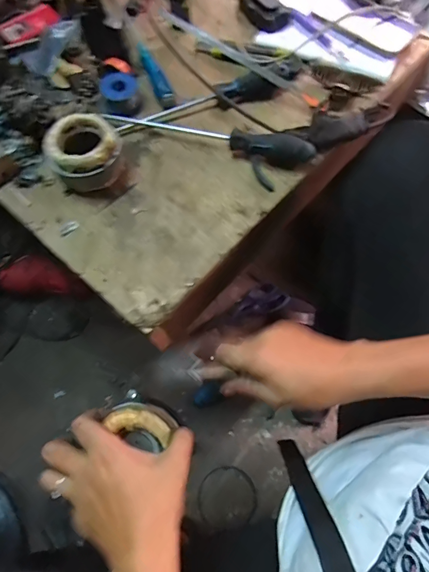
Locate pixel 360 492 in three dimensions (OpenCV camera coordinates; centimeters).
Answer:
(11.8, 16.8, 32.7)

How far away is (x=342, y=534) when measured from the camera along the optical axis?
31.2 cm

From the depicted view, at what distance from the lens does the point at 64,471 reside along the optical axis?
0.340m

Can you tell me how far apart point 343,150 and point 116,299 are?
17.31 inches

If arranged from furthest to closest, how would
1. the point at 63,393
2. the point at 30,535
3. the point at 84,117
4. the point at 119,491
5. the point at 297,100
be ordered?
the point at 63,393
the point at 30,535
the point at 297,100
the point at 84,117
the point at 119,491

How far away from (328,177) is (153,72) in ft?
1.096

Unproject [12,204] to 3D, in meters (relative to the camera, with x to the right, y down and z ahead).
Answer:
(-0.264, -0.106, 0.527)

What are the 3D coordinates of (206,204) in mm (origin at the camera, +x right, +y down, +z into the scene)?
(-11, -108, 531)

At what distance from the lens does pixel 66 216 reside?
52.4 centimetres

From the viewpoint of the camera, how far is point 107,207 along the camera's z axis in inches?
20.81

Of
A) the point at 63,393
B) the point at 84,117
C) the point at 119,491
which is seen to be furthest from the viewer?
the point at 63,393

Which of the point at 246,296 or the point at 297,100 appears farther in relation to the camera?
the point at 246,296

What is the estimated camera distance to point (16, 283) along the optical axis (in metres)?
0.744

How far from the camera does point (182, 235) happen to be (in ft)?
1.670

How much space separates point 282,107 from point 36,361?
64.2 centimetres

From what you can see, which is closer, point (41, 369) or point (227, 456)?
point (227, 456)

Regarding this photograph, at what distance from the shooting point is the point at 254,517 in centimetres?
67.8

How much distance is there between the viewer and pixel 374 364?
1.126ft

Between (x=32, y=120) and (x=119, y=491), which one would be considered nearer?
(x=119, y=491)

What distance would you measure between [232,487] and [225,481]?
0.64 inches

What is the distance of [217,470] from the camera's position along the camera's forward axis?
703 mm

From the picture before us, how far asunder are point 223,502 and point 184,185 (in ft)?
1.731

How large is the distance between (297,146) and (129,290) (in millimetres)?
284
